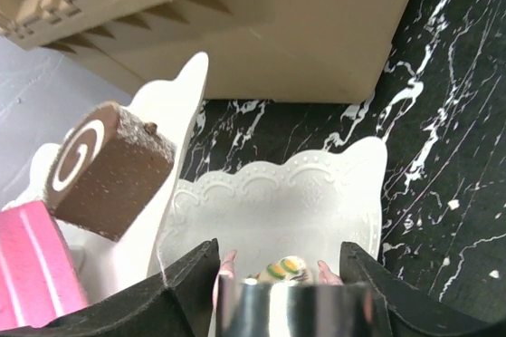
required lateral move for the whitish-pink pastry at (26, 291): left
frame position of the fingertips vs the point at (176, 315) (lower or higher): higher
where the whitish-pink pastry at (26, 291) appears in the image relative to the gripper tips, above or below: below
